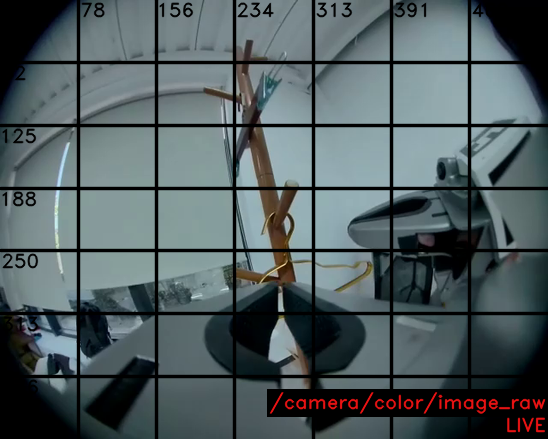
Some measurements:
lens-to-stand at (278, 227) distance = 22.0cm
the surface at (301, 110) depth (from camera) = 109.6cm
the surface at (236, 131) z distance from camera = 80.5cm
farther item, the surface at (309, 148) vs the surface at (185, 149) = the surface at (309, 148)
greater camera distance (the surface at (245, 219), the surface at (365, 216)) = the surface at (245, 219)
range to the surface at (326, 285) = 97.0cm
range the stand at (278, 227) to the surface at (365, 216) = 13.3cm
